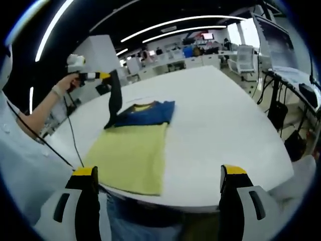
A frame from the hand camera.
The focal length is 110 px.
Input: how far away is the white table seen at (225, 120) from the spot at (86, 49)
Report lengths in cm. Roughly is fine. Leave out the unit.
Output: 376
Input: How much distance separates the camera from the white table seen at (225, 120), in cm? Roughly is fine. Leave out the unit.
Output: 30
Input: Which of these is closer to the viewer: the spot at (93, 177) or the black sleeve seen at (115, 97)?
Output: spot at (93, 177)
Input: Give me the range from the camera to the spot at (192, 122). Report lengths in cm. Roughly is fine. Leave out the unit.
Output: 35
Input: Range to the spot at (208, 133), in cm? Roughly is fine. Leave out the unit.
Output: 29
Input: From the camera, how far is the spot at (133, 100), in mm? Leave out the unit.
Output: 732
